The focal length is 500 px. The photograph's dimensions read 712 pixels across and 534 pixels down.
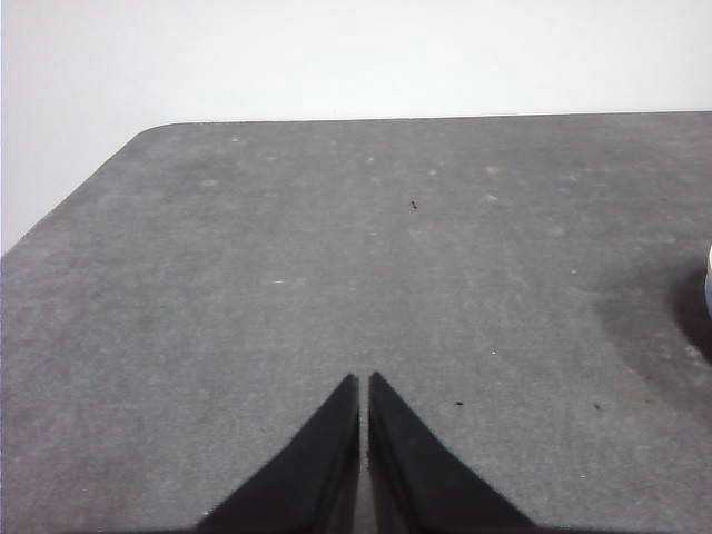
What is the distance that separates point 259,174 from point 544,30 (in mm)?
409

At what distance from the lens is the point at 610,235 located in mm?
421

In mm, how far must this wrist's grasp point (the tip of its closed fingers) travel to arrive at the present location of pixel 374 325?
204

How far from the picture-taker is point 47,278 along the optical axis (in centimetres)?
37.6

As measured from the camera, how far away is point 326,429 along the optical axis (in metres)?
0.09

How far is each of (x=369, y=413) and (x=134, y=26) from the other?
677 mm

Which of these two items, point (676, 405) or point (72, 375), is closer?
point (676, 405)

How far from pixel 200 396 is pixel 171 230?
0.669 feet

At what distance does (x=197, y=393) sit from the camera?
280 millimetres

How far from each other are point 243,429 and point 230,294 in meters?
0.12

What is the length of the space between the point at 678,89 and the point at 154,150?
2.283ft

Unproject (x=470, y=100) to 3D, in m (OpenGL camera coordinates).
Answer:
(0.144, 0.228, -0.690)

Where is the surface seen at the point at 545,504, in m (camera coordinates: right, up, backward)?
(0.079, -0.104, -0.222)

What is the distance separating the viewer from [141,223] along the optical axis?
1.473ft

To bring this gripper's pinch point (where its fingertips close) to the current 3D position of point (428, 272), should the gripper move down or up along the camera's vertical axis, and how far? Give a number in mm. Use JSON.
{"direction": "up", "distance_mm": 26}

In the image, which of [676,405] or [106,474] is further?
[676,405]

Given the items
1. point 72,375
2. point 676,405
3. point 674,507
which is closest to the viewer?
point 674,507

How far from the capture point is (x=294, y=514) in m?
0.07

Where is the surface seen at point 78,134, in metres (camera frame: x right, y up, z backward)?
(-0.389, 0.182, -0.691)

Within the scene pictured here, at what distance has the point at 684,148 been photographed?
1.925 feet

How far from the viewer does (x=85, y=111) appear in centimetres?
67.7

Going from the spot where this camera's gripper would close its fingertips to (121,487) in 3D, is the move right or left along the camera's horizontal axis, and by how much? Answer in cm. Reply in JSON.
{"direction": "left", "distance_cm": 11.2}

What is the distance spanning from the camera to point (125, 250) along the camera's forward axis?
16.05 inches

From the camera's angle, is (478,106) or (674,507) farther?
(478,106)

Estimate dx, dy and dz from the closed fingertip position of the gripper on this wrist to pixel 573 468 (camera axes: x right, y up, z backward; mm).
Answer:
(97, -65, -114)

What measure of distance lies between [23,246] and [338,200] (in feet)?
0.88

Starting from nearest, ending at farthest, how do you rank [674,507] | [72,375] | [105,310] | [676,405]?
[674,507]
[676,405]
[72,375]
[105,310]
